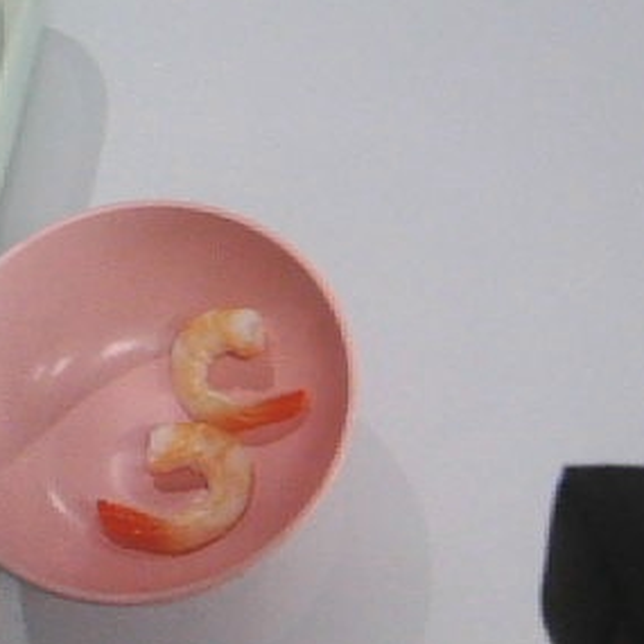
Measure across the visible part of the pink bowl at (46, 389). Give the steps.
Real size ≈ 12.7 cm
Edge pixels: (33, 237), (252, 561)
Apparent size = √((252 - 33)² + (561 - 237)²) = 391 px
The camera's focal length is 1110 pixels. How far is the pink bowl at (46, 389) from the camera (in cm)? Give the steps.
Distance = focal length · real size / apparent size = 1110 · 12.7 / 391 = 36.1 cm
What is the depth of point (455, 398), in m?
0.401
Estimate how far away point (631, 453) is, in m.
0.389
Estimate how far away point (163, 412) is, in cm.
39.1
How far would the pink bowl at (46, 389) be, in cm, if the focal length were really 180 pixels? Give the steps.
Distance = focal length · real size / apparent size = 180 · 12.7 / 391 = 5.8 cm
